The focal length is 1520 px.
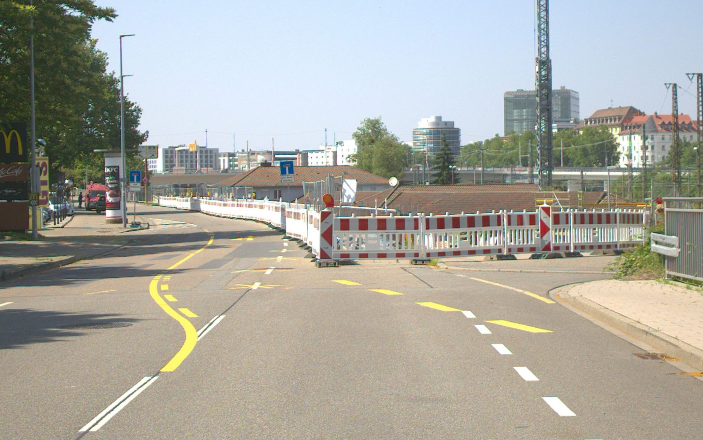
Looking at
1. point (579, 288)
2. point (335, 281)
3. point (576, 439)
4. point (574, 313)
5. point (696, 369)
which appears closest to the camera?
point (576, 439)

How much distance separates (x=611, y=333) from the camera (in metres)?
16.6

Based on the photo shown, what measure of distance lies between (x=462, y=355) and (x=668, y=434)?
16.1 ft

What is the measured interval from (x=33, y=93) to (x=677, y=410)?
165 ft

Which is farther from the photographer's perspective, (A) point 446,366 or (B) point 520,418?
(A) point 446,366

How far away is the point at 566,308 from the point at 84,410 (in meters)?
10.1

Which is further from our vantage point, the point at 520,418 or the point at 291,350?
the point at 291,350

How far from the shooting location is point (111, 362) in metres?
14.2

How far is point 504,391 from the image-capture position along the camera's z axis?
11.9 meters

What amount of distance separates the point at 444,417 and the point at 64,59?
5071 cm

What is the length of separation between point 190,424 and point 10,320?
9.44 metres

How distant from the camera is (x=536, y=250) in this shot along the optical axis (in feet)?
113

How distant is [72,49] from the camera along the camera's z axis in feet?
195

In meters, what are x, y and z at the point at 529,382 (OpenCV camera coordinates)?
(1.45, 1.31, 12.37)

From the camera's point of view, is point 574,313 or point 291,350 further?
point 574,313

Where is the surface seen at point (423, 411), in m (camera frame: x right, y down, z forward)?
(0.51, 1.35, 10.81)

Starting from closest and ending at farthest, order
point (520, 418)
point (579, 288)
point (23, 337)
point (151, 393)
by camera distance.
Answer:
point (520, 418), point (151, 393), point (23, 337), point (579, 288)

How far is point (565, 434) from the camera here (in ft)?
32.0

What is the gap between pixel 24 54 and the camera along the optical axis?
193 feet

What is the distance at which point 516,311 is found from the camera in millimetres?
19353

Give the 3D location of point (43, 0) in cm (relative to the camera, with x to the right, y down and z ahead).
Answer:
(-1196, -844, 5889)

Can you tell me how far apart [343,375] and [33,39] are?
46.4 meters

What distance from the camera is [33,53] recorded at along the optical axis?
194 feet
